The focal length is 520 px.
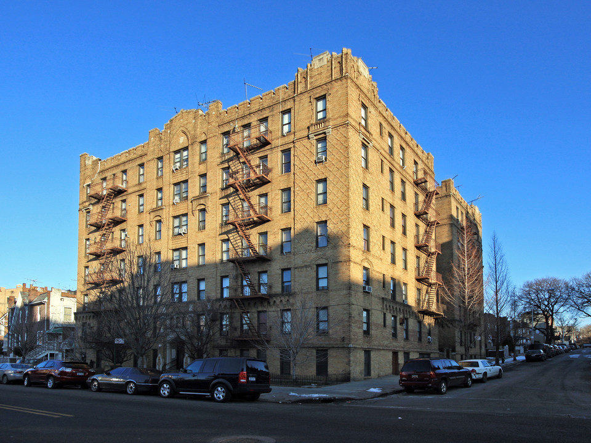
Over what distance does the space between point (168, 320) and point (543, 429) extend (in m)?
31.0

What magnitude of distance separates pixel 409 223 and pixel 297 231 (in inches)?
523

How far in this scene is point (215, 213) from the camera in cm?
4041

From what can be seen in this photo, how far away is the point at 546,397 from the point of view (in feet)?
68.9

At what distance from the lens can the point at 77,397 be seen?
2105cm

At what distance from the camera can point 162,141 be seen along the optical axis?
151 feet

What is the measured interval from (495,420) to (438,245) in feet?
129

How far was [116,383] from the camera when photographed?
24578 millimetres

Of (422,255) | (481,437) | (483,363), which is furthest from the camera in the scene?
(422,255)

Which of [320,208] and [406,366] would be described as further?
[320,208]

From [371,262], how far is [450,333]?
17.8m

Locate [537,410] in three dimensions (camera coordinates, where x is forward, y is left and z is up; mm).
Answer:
(16406, -7679, -5981)

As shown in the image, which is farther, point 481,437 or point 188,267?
point 188,267

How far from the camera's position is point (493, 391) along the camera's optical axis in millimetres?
24062

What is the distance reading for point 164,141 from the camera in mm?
45969

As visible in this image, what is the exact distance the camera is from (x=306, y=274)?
34438mm

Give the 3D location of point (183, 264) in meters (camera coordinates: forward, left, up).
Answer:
(42.34, 9.19, -3.50)

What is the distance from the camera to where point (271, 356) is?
35.1 meters

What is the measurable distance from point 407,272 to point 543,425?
29844 millimetres

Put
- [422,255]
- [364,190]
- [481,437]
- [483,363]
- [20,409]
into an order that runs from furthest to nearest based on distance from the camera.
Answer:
[422,255]
[364,190]
[483,363]
[20,409]
[481,437]

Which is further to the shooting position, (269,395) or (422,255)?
(422,255)

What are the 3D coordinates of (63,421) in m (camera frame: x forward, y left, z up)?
(13.56, 6.09, -5.23)

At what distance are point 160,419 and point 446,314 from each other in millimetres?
40167
